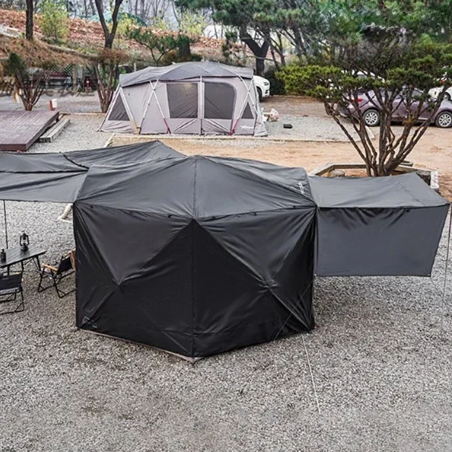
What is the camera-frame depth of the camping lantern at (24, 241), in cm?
766.2
